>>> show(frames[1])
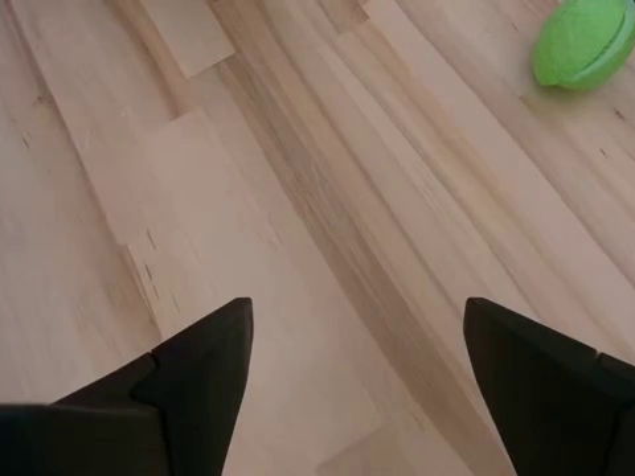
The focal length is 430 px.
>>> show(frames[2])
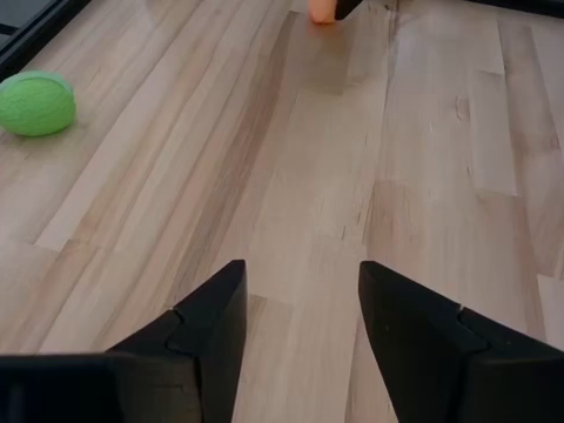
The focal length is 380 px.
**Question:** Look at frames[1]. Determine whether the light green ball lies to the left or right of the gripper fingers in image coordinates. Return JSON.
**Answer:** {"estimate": "right"}

